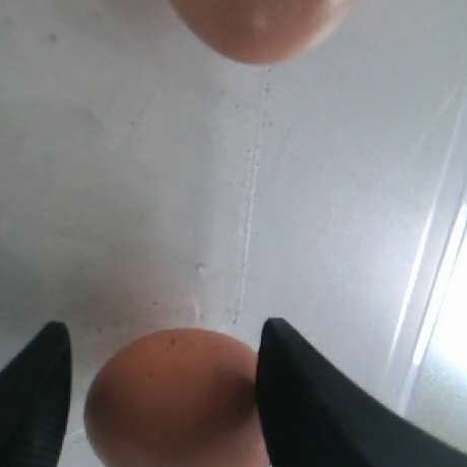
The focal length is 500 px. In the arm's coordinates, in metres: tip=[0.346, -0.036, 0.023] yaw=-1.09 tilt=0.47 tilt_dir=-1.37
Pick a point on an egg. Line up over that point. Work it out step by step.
Egg: pixel (175, 418)
Going straight down, the gripper lands at: (166, 357)
Offset right in the picture ≈ -0.005 m
Offset up in the picture ≈ -0.002 m
Picture right, in the arm's axes = (cos(yaw), sin(yaw)) = (cos(-1.09), sin(-1.09)) = (0.462, -0.887)
Picture up, in the arm's axes = (-sin(yaw), cos(yaw)) = (0.887, 0.462)
Move = offset right × picture right + offset up × picture up = -0.005 × (0.462, -0.887) + (-0.002) × (0.887, 0.462) = (-0.004, 0.004) m
Target = tip + move = (0.346, -0.036) + (-0.004, 0.004) = (0.342, -0.032) m
Distance to move = √((-0.004)² + 0.004²) = 0.006 m
Lined up to begin with (within 0.02 m)? 0.006 < 0.02, so yes
